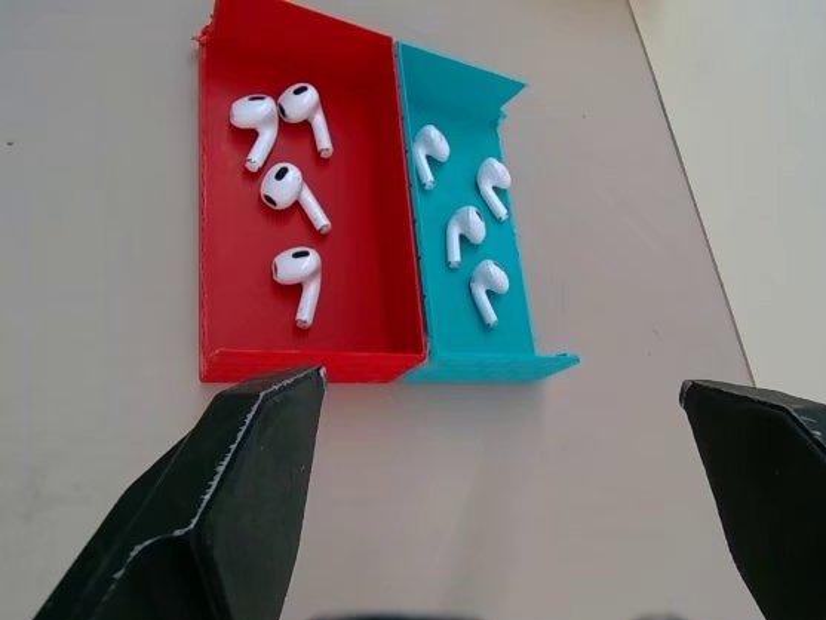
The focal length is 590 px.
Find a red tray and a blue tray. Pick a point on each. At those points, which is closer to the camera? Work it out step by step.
Red tray: at (304, 221), depth ≈ 24.3 cm
Blue tray: at (463, 330), depth ≈ 26.9 cm
Compare the depths: 24.3 < 26.9
Answer: red tray
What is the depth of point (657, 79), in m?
0.439
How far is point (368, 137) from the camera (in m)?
0.272
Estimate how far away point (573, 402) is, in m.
0.291
